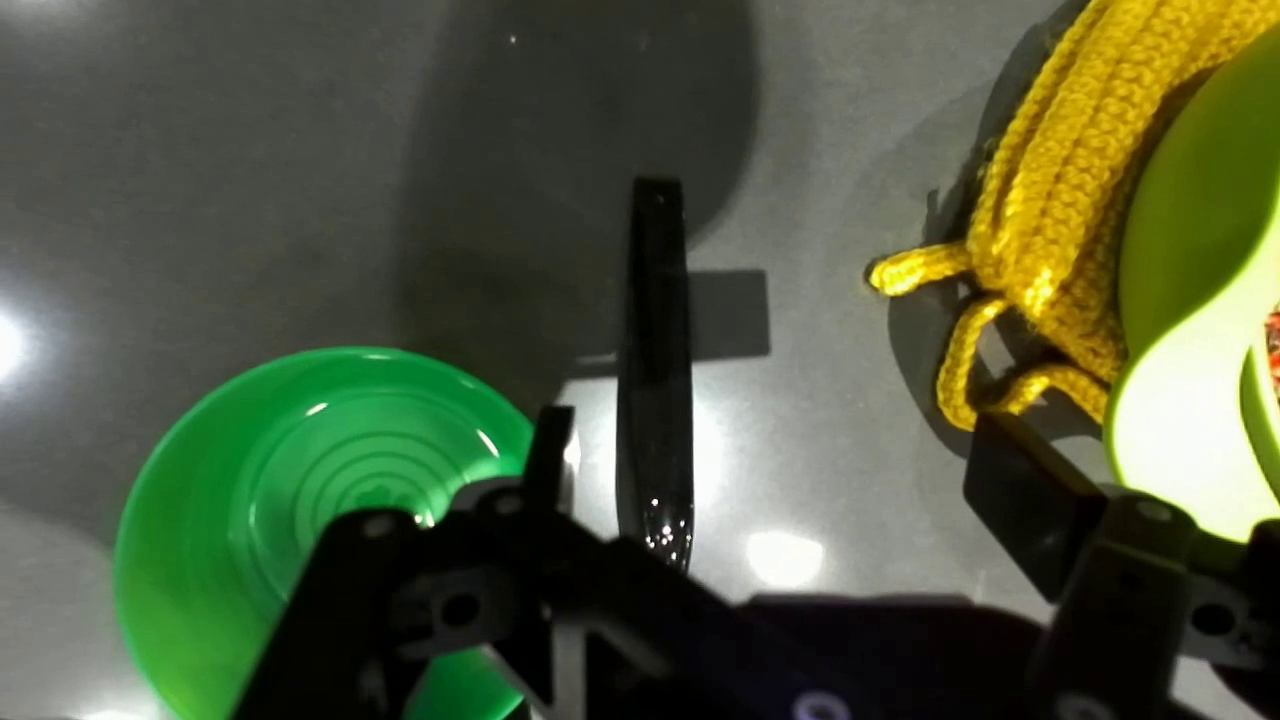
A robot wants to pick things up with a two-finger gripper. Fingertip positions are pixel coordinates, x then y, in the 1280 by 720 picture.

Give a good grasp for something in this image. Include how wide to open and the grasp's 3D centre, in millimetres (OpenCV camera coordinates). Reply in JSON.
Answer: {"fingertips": [[570, 430], [741, 372]], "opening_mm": 64, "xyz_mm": [6, 14, 257]}

